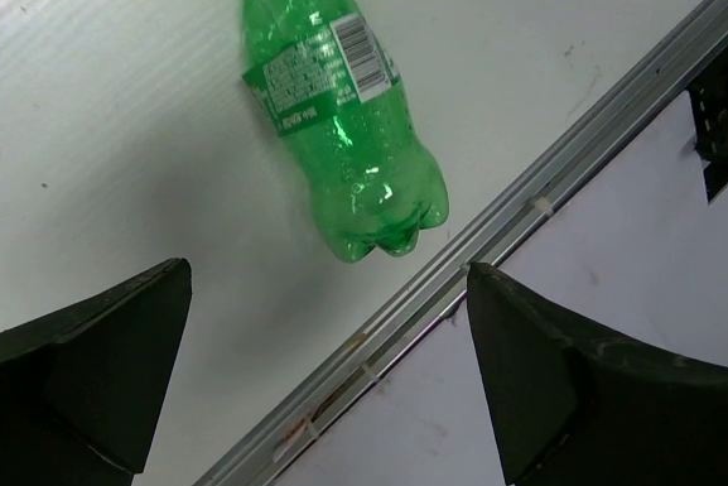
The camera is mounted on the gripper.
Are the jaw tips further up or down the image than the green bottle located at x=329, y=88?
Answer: down
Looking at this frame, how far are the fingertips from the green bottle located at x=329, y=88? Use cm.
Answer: 7.2 centimetres
